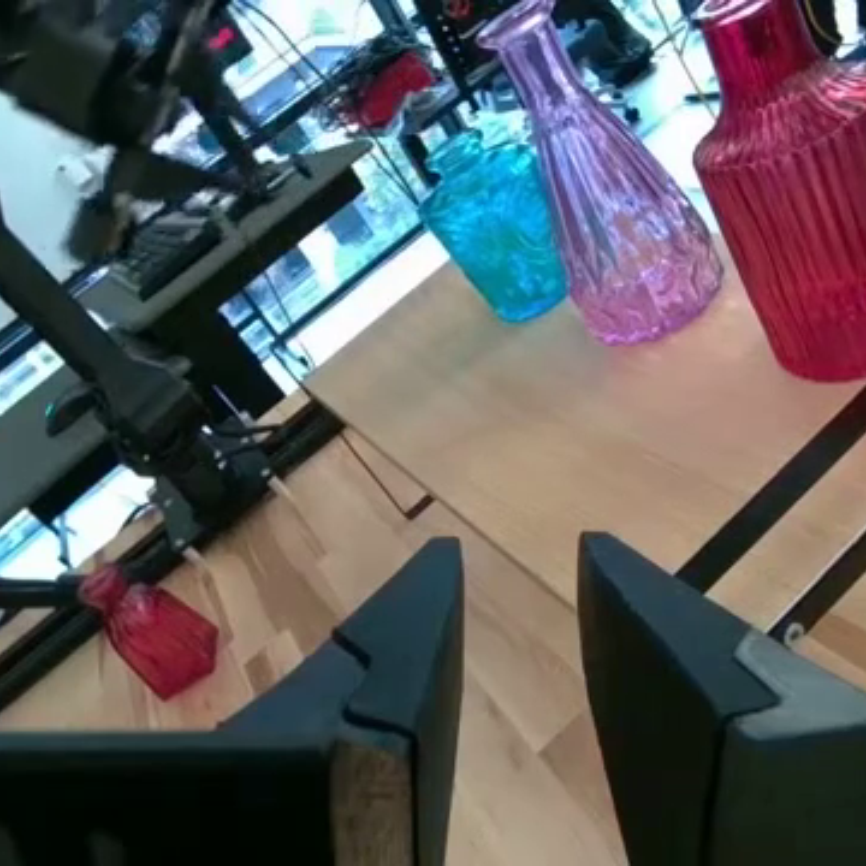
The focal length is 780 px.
Question: Suppose the red vase located at x=802, y=159 stays put and the teal vase located at x=487, y=205 gets nudged away from it. Seen from the camera, does the teal vase located at x=487, y=205 slide left or right?
Answer: left

Question: If a robot mixed up left and right and fetched what it thought was the left one of the pink vase located at x=636, y=248 and the teal vase located at x=487, y=205 in this image, which would it bring, the pink vase located at x=636, y=248 or the teal vase located at x=487, y=205?
Answer: the pink vase

Question: If we keep only the pixel columns to the left of the pink vase located at x=636, y=248's center, is the red vase located at x=802, y=159's center kept?
Answer: no

